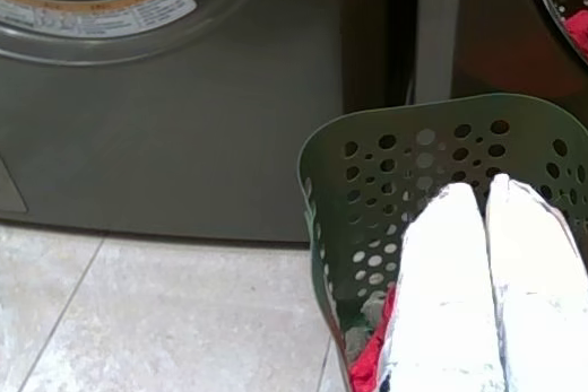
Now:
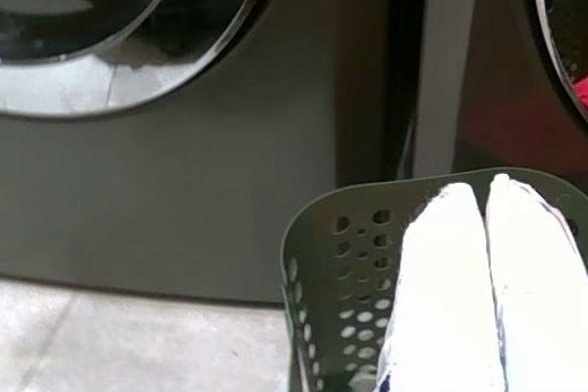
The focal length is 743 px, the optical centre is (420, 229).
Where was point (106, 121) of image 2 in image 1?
[129, 65]
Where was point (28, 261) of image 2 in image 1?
[58, 209]
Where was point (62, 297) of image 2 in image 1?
[91, 243]
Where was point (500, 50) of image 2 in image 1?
out of view
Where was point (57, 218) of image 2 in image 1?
[84, 164]
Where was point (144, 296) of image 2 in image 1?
[165, 240]
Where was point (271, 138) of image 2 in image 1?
[283, 77]
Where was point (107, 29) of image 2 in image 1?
out of view
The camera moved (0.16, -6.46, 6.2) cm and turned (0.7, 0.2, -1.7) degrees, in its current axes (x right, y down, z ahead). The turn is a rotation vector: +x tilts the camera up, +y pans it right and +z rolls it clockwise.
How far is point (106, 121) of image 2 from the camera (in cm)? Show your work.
In image 1: (129, 65)
Lens distortion: small
Without the rotation = (129, 65) rotated by (-0.7, -0.2, 1.7) degrees = (132, 66)
Parallax in y = 66 - 121 = -55 px
Pixels from centre = 66 - 229 = -163 px
Depth = (focal length * move down - pixels from centre * move ahead) / parallax = (743 * (-6.46) - (-163) * 6.2) / (-55) = (-4799.78 - (-1010.6)) / (-55) = -3789.18 / (-55) = 68.9 cm
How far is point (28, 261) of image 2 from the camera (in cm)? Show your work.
In image 1: (58, 209)
Lens distortion: small
Without the rotation = (58, 209) rotated by (-0.7, -0.2, 1.7) degrees = (56, 207)
Parallax in y = 207 - 261 = -54 px
Pixels from centre = 207 - 229 = -22 px
Depth = (focal length * move down - pixels from centre * move ahead) / parallax = (743 * (-6.46) - (-22) * 6.2) / (-54) = (-4799.78 - (-136.4)) / (-54) = -4663.38 / (-54) = 86.4 cm
